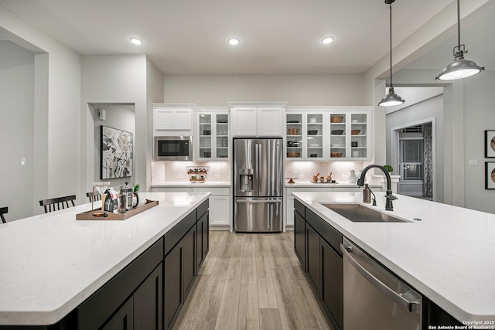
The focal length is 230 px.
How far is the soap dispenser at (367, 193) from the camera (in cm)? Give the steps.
Endpoints: (367, 183), (367, 203)
True size ~ 18.5 cm
Size in the image = 203 - 183 = 20 px
Depth = focal length * true size / size in the image = 230 * 18.5 / 20 = 212.8 cm
